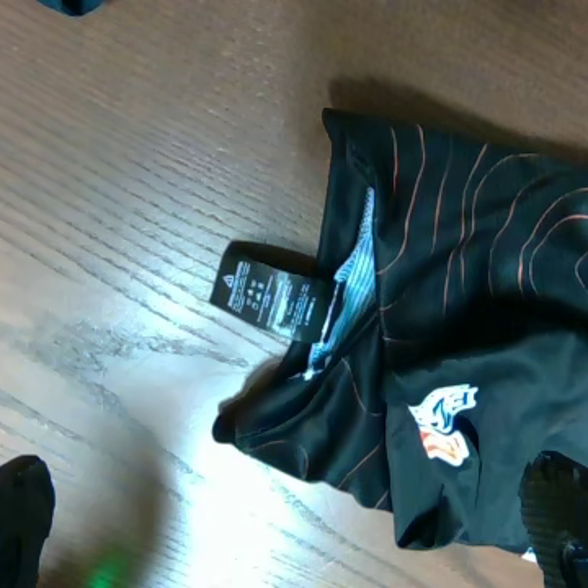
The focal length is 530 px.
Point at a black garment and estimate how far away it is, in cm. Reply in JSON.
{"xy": [557, 291], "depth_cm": 21.3}
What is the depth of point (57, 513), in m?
0.277
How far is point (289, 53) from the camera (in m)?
0.207
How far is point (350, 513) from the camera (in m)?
0.268
